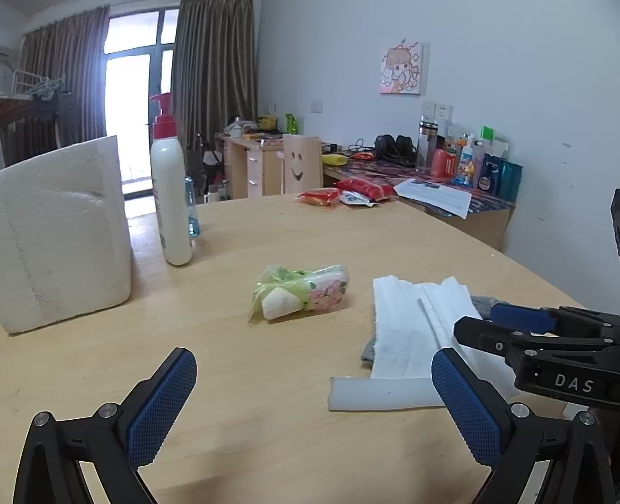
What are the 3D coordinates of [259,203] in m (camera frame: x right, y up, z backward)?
(-0.095, 0.091, -0.520)

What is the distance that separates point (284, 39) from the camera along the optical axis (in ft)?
7.338

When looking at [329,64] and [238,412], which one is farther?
[329,64]

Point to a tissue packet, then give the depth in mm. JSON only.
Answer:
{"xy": [300, 293], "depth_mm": 226}

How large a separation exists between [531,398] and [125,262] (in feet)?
1.294

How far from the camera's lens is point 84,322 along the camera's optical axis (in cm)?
19.9

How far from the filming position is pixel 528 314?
15.5 cm

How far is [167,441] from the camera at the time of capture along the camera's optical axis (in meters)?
0.122

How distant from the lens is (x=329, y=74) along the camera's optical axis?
1742 mm

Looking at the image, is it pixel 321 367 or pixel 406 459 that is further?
pixel 321 367

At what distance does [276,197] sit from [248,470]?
499 mm

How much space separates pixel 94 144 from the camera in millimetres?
163

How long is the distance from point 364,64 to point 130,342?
1.788m

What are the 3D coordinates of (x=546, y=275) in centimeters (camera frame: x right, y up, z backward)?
(85.8, -6.8, -74.9)

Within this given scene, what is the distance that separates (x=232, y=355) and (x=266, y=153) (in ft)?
5.131

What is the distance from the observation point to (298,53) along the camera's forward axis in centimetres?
206.1

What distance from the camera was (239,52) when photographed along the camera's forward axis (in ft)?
9.211

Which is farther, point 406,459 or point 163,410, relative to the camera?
point 406,459
